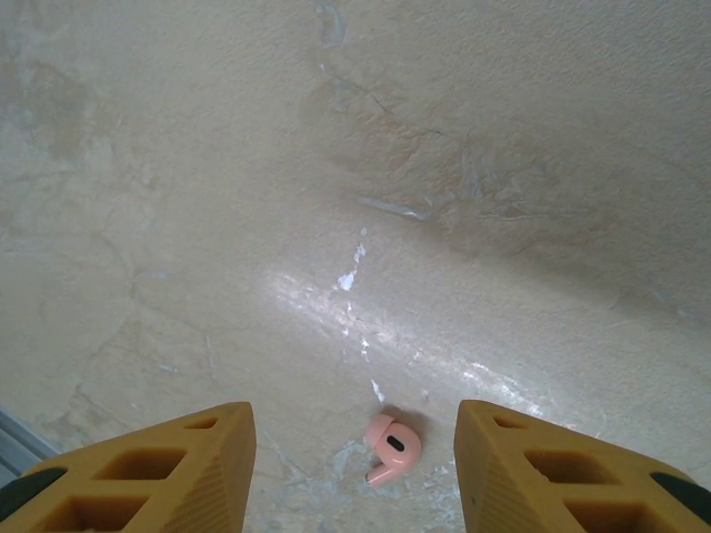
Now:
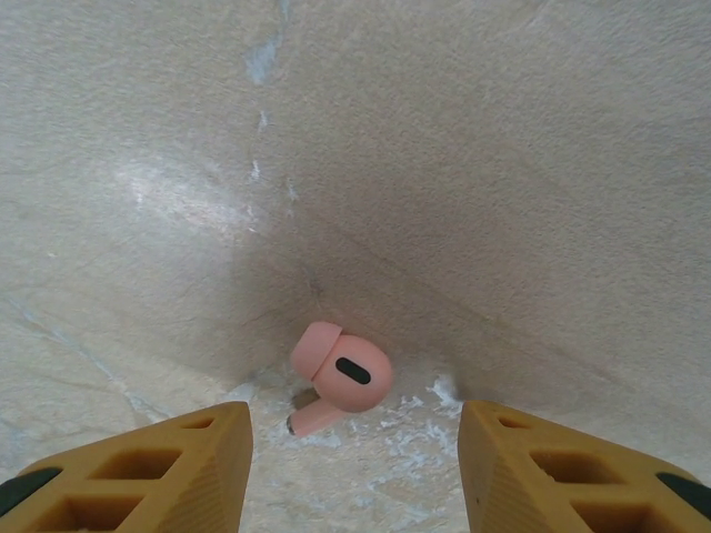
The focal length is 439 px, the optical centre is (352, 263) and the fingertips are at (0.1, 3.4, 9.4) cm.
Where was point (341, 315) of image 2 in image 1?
[395, 410]
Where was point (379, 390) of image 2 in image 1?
[411, 457]
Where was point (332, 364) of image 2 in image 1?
[385, 439]
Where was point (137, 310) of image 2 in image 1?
[286, 402]
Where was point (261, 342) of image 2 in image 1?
[351, 425]
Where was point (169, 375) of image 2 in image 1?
[302, 441]
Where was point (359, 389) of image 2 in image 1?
[399, 455]
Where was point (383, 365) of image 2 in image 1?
[415, 443]
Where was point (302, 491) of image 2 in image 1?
[379, 530]
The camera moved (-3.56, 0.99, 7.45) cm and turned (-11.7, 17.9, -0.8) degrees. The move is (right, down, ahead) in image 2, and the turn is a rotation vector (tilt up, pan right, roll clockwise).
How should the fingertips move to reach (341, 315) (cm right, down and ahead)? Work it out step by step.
Match in image 1: (395, 410)
Lens distortion: small
Corrected for the turn = (395, 410) rotated by (11.7, -17.9, 0.8) degrees = (256, 316)
Disparity in x = 256 − 341 = -85 px
Pixels from centre = 256 − 352 = -96 px
Depth = (focal length × move right − pixels from centre × move ahead) / disparity = (439 × (-3.56) − (-96) × 7.45) / (-85) = (-1562.84 − (-715.2)) / (-85) = -847.64 / (-85) = 10.0 cm
Right of the camera = (x − centre x) × depth / focal length = (341 − 352) × 10.0 / 439 = -0.3 cm
Down from the camera = (y − centre y) × depth / focal length = (315 − 263) × 10.0 / 439 = 1.2 cm
Offset = (right, down, depth) − fingertips = (-0.3, 1.2, 10.0) − (0.1, 3.4, 9.4) = (-0.4, -2.2, 0.6) cm
If I closed now, would that point be between the fingertips? maybe
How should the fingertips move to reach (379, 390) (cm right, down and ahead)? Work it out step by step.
Match in image 1: (411, 457)
Lens distortion: small
Corrected for the turn = (411, 457) rotated by (11.7, -17.9, 0.8) degrees = (271, 358)
Disparity in x = 271 − 379 = -108 px
Pixels from centre = 271 − 352 = -81 px
Depth = (focal length × move right − pixels from centre × move ahead) / disparity = (439 × (-3.56) − (-81) × 7.45) / (-108) = (-1562.84 − (-603.45)) / (-108) = -959.39 / (-108) = 8.9 cm
Right of the camera = (x − centre x) × depth / focal length = (379 − 352) × 8.9 / 439 = 0.5 cm
Down from the camera = (y − centre y) × depth / focal length = (390 − 263) × 8.9 / 439 = 2.6 cm
Offset = (right, down, depth) − fingertips = (0.5, 2.6, 8.9) − (0.1, 3.4, 9.4) = (0.4, -0.8, -0.5) cm
If I closed now, would that point be between the fingertips? yes
